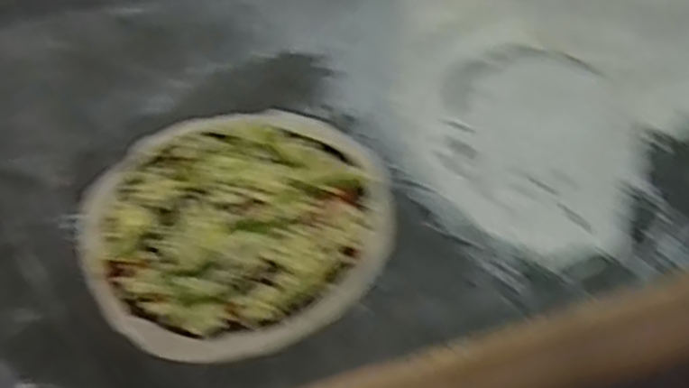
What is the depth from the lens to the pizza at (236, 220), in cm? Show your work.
Edge pixels: (76, 236), (395, 236)
Real span across the line of sight ~ 33.4 cm
Span in the image = 395 - 76 = 319 px
Focal length ~ 690 px
Distance = focal length * real span / span in the image = 690 * 33.4 / 319 = 72.2 cm
